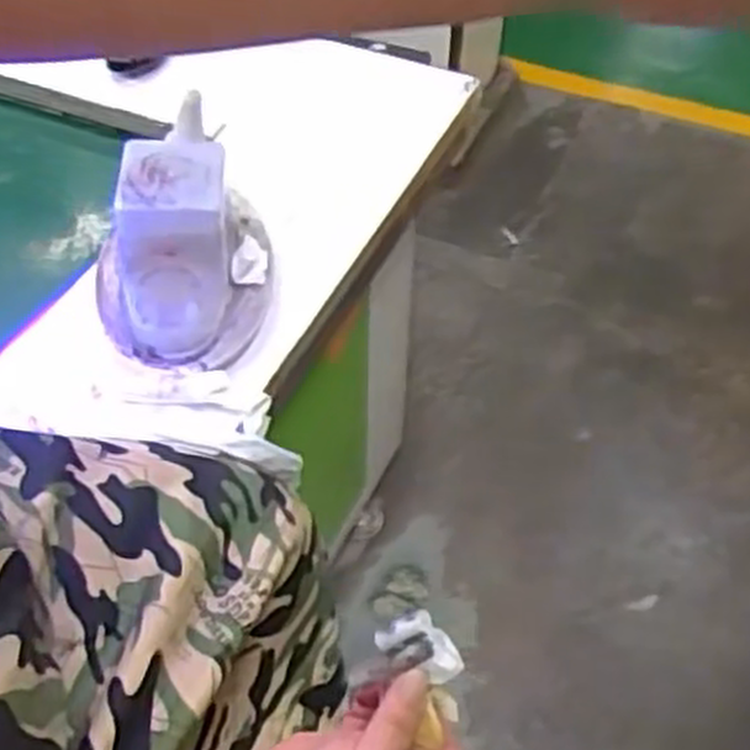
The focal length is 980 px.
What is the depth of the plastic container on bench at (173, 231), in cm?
93.2
